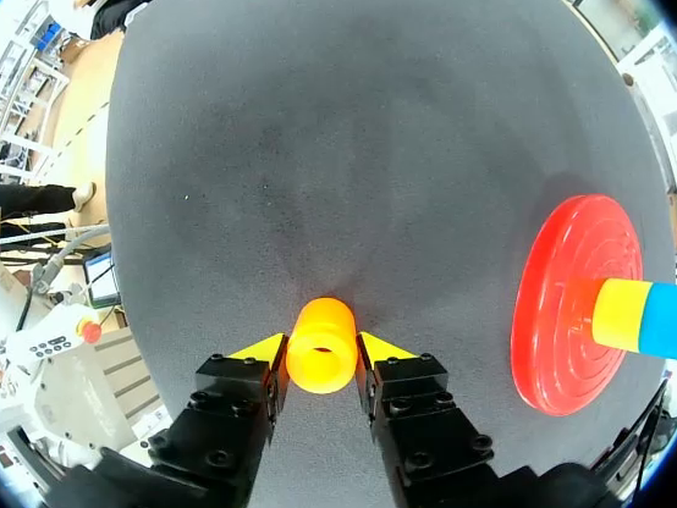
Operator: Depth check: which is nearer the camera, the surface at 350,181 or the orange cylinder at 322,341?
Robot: The orange cylinder at 322,341 is nearer the lens.
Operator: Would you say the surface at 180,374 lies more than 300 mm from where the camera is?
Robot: Nope
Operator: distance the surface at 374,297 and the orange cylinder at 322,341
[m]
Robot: Estimated: 0.051 m.
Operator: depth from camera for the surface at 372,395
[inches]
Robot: Close to 3.4 in.
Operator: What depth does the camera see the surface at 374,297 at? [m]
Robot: Roughly 0.134 m.
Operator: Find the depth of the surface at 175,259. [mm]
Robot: The depth is 143 mm.
